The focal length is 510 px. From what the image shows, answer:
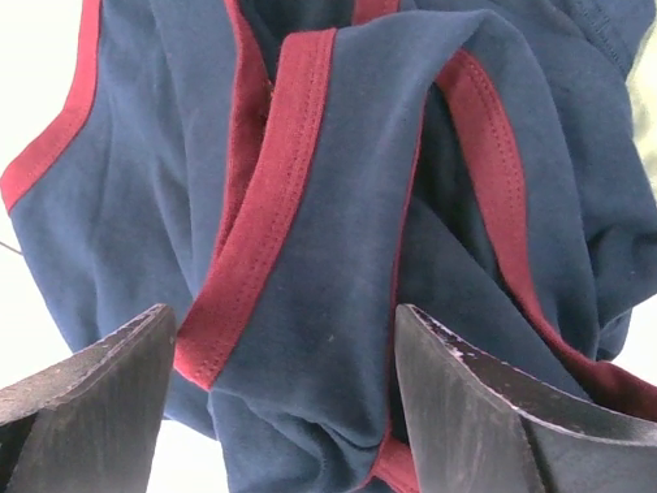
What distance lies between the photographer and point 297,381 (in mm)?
147

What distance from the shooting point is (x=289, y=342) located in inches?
5.86

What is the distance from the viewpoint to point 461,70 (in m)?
0.17

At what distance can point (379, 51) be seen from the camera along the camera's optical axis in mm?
162

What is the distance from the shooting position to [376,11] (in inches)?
7.19

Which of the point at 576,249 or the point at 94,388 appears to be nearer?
the point at 94,388

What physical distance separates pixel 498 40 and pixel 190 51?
0.11m

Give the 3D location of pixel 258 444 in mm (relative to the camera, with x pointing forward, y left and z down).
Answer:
(163, 23, 64)

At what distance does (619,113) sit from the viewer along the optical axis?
0.19m

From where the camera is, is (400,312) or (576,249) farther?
(576,249)

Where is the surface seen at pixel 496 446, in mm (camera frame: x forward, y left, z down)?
(78, -25, 30)

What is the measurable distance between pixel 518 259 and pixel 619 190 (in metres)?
0.05

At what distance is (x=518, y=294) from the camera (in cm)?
16.6

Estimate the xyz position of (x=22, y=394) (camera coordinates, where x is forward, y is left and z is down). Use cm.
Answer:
(7.9, 4.9, 2.4)

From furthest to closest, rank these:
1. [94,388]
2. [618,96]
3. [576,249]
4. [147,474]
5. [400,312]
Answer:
[618,96]
[576,249]
[400,312]
[147,474]
[94,388]

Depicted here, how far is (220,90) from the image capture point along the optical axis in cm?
17.9

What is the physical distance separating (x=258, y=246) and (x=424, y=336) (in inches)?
2.31

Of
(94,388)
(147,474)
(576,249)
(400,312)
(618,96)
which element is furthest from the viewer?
(618,96)

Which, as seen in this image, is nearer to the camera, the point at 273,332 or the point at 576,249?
the point at 273,332

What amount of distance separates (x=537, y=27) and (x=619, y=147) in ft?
0.18

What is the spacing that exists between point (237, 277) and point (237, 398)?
4.1 centimetres

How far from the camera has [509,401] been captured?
82 mm

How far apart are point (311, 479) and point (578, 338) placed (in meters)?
0.10
